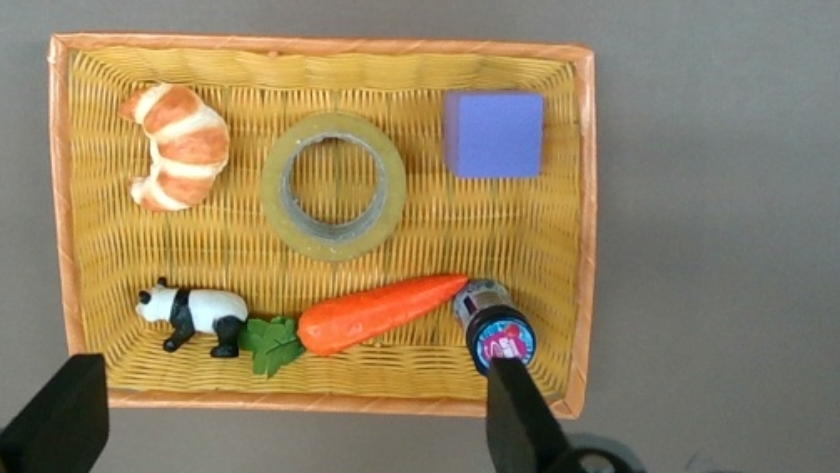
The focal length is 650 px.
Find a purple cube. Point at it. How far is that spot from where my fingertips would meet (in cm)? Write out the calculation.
Where the fingertips would meet: at (297, 395), depth ≈ 16.4 cm
Purple cube: at (493, 127), depth ≈ 46.7 cm
Forward = object depth - fingertip depth = 46.7 - 16.4 = 30.3 cm
Right of the fingertips ≈ 12.3 cm
Down from the fingertips ≈ -7.9 cm
Distance = √(forward² + right² + down²) = √(30.3² + 12.3² + (-7.9)²) = 33.6 cm
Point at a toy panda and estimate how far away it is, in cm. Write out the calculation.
Pixel: (189, 310)
Opposite edges: (138, 308), (239, 330)
Size in the image = √((239 - 138)² + (330 - 308)²) = 103 px
True size ≈ 8.4 cm
Distance from the camera = focal length × true size / size in the image = 650 × 8.4 / 103 = 53.0 cm
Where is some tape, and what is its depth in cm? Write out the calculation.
Pixel: (319, 239)
Opposite edges: (333, 114), (333, 261)
Size in the image = 261 - 114 = 147 px
True size ≈ 11.2 cm
Distance from the camera = focal length × true size / size in the image = 650 × 11.2 / 147 = 49.5 cm
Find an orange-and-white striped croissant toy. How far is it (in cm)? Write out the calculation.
Pixel: (186, 131)
Opposite edges: (168, 84), (185, 207)
Size in the image = √((185 - 168)² + (207 - 84)²) = 124 px
True size ≈ 9.5 cm
Distance from the camera = focal length × true size / size in the image = 650 × 9.5 / 124 = 49.8 cm
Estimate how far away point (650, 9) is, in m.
0.524
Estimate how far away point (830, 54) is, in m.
0.528
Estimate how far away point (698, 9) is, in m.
0.524
